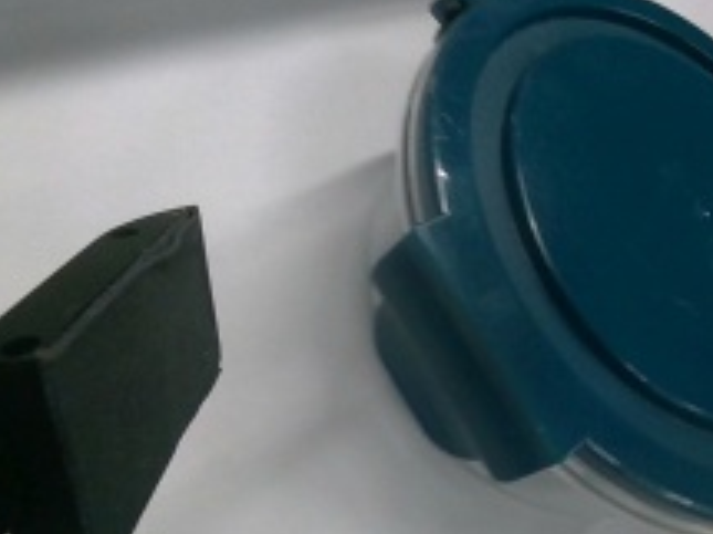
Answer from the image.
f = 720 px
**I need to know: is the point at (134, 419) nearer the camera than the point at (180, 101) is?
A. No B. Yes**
B.

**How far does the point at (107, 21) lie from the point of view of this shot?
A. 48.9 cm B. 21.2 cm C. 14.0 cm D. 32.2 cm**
B.

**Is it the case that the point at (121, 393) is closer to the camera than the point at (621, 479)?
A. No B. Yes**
B.

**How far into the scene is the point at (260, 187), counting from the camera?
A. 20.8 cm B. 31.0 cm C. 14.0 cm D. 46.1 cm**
A.

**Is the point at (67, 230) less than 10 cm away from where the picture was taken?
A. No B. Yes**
A.

